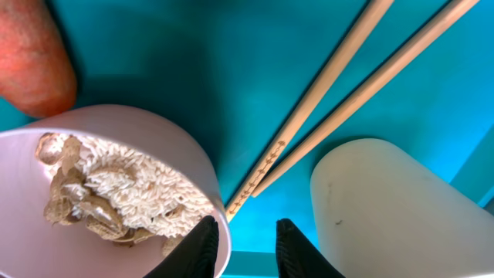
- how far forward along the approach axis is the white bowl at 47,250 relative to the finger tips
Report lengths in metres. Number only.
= 0.026
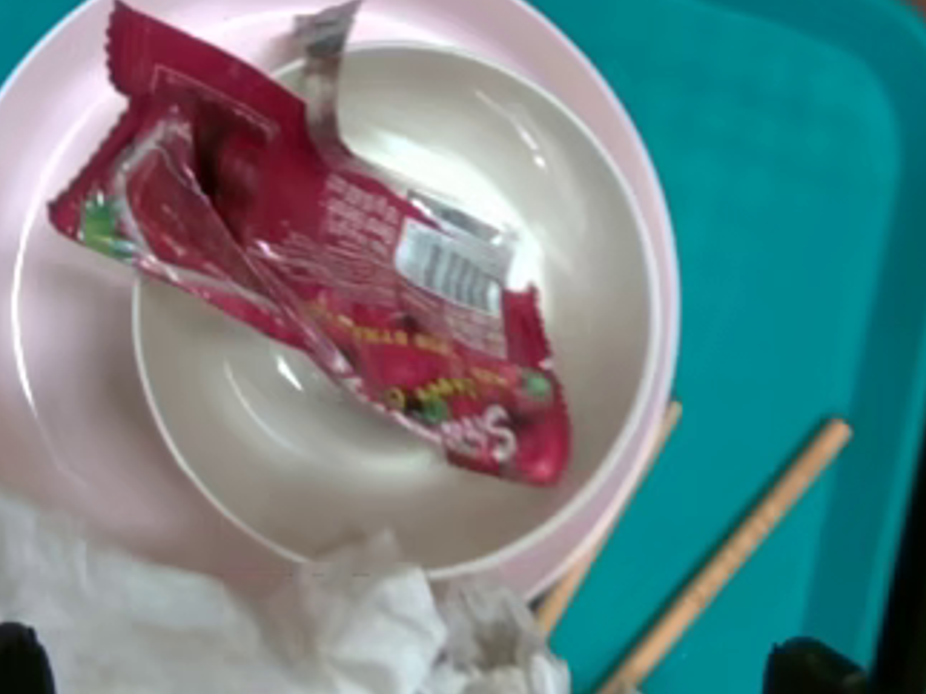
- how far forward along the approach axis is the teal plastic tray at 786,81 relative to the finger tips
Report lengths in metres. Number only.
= 0.218
